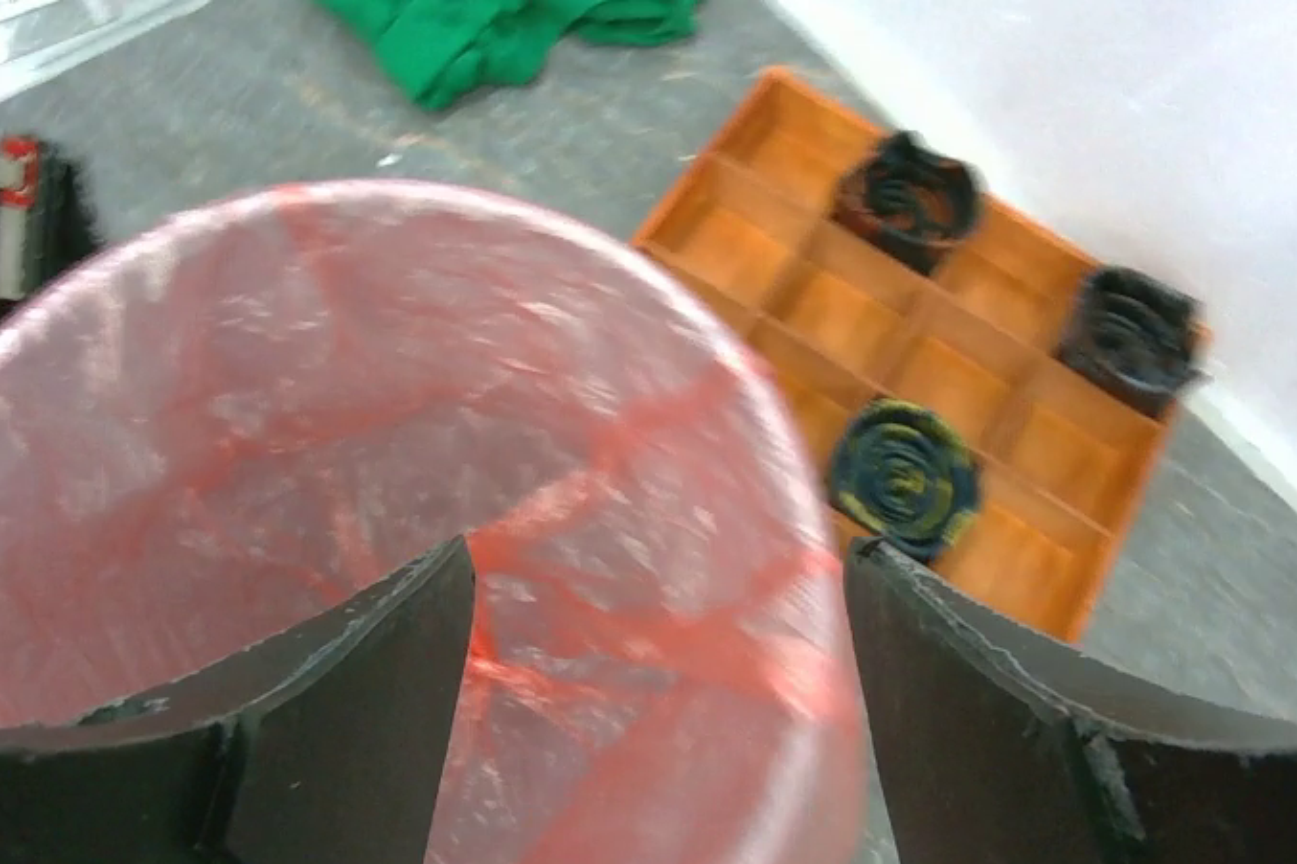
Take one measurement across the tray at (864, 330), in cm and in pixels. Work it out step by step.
Real span ≈ 34.7 cm
Edge pixels: (696, 160), (1134, 511)
Span in the image = √((1134 - 696)² + (511 - 160)²) = 561 px
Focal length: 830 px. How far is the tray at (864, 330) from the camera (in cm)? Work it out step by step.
Depth = focal length · real span / span in the image = 830 · 34.7 / 561 = 51.3 cm
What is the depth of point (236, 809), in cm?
6.9
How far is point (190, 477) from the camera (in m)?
0.279
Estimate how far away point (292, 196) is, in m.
0.245
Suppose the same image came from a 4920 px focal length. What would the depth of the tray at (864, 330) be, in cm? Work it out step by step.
Depth = focal length · real span / span in the image = 4920 · 34.7 / 561 = 304.3 cm
